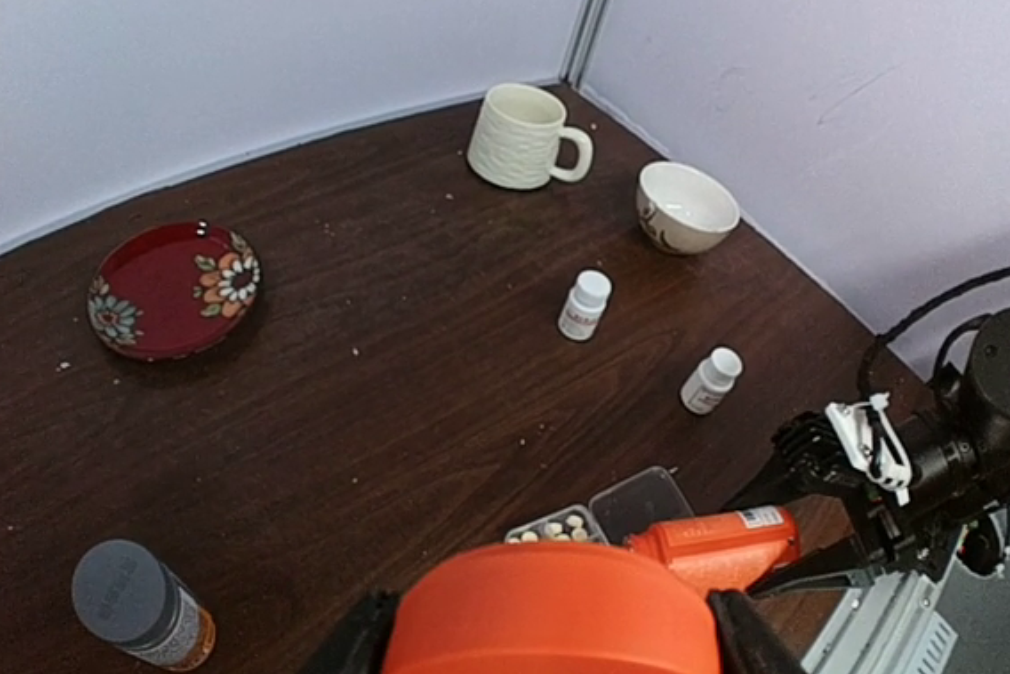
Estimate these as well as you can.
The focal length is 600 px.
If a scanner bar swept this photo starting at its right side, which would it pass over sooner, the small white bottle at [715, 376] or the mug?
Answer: the small white bottle
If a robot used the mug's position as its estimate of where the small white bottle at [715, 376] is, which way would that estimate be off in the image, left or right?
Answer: left
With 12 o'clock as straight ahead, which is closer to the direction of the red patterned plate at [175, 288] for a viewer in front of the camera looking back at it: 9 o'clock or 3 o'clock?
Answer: 3 o'clock
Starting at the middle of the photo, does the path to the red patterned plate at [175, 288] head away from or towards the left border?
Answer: towards
